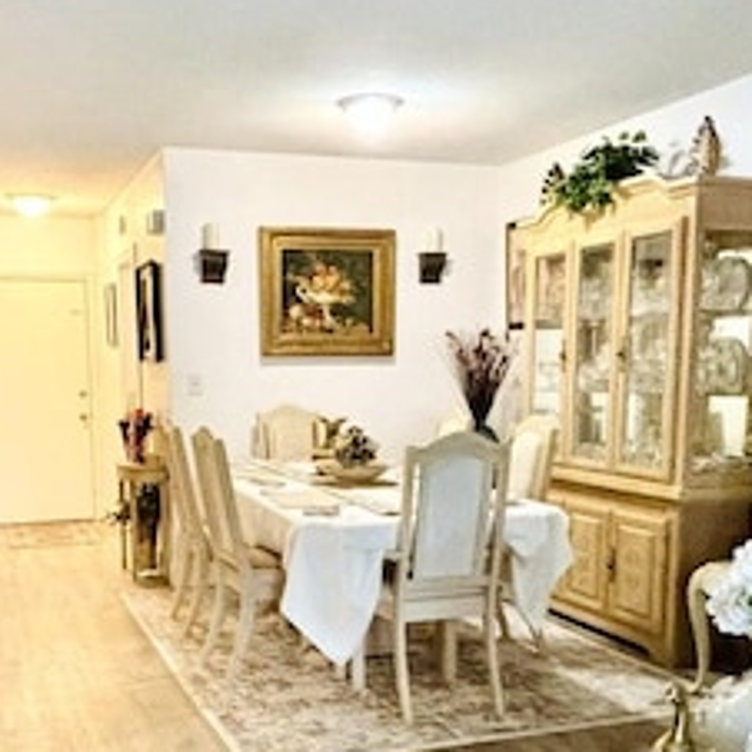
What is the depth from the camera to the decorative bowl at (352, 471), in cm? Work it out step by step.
Edge pixels: (317, 472), (385, 472)
True span parallel to the image plane: about 30.6 cm
Span in pixels = 385 - 317 = 68 px
Focal length: about 950 px
Depth = focal length * true span / span in pixels = 950 * 30.6 / 68 = 427.5 cm
